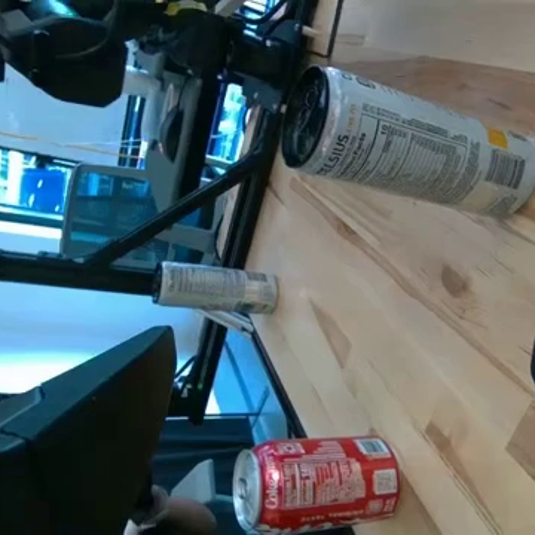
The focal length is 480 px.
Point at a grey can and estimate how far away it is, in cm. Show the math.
Location: (367, 135)
Opposite edges: (397, 194), (424, 99)
Apparent size = √((424 - 397)² + (194 - 99)²) = 99 px
True size ≈ 5.4 cm
Depth = focal length × true size / apparent size = 480 × 5.4 / 99 = 26.2 cm
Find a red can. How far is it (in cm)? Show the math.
Location: (315, 483)
Opposite edges: (233, 487), (398, 482)
Apparent size = √((398 - 233)² + (487 - 482)²) = 165 px
True size ≈ 12.9 cm
Depth = focal length × true size / apparent size = 480 × 12.9 / 165 = 37.5 cm
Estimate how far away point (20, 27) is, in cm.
34.6
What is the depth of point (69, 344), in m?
3.188
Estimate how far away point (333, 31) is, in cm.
60.3
